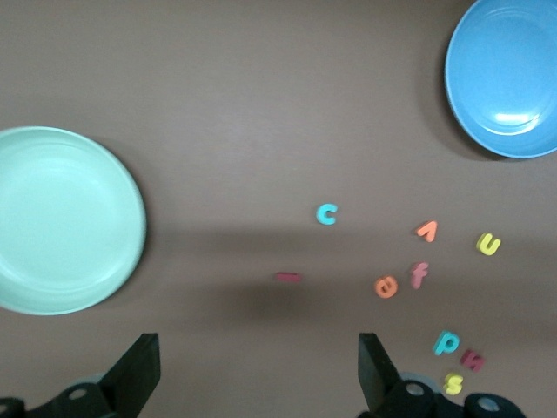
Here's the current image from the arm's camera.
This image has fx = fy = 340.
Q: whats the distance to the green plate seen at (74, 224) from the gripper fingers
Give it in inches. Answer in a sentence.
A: From the end effector fingertips to the green plate seen at (74, 224) it is 12.1 in.
